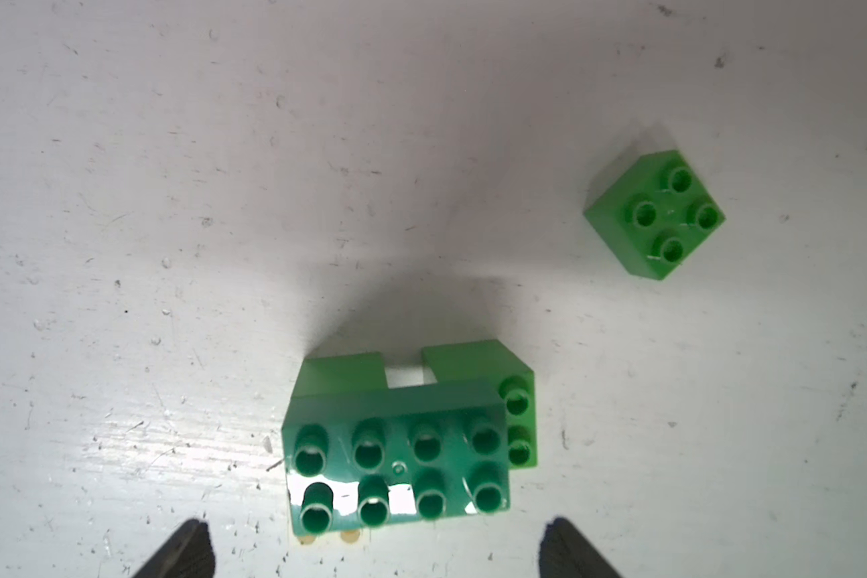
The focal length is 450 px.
distance from camera to the small green lego cube located at (656,213): 158 millimeters
Euclidean distance to the green brick located at (392,456) from fingertips: 29 millimeters
the small green lego cube located at (656,213) offset from gripper (L/R): right by 96 millimeters
Tool tip up/down in camera frame to the small green lego cube located at (656,213): up
